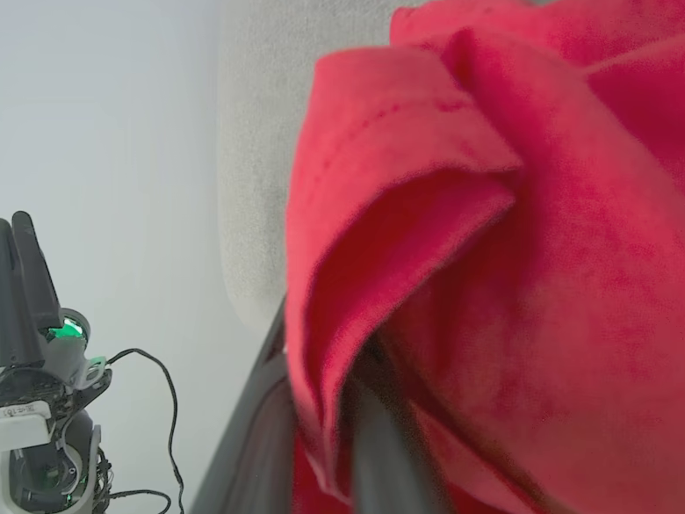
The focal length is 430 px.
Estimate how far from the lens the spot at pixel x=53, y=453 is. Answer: 24.9 centimeters
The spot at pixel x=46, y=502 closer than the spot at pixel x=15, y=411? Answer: no
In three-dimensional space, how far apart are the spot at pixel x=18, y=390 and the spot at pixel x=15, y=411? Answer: 1.2 centimeters
